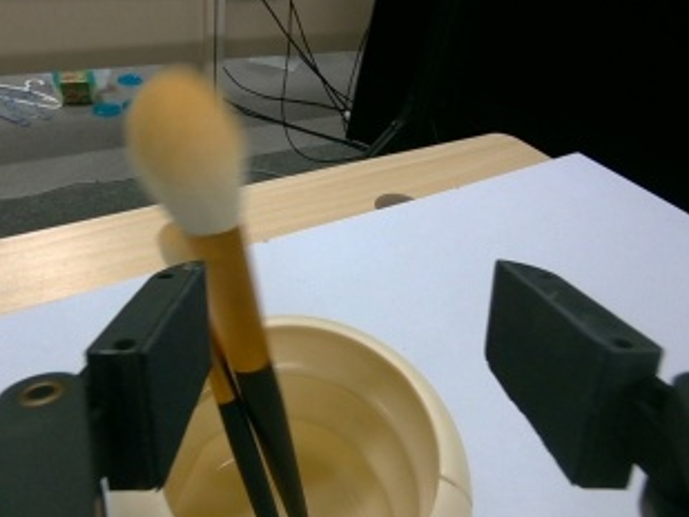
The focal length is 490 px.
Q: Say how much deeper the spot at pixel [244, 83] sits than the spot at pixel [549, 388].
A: 78in.
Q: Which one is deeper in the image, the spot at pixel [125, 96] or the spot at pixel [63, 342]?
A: The spot at pixel [125, 96].
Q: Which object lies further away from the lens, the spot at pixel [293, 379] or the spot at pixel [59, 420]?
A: The spot at pixel [293, 379].
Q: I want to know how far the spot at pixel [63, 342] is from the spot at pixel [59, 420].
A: 9in.
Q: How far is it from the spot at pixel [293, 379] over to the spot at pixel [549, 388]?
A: 4in.
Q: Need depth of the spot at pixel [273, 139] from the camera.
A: 72in.
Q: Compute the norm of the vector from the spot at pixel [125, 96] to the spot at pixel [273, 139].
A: 26in.
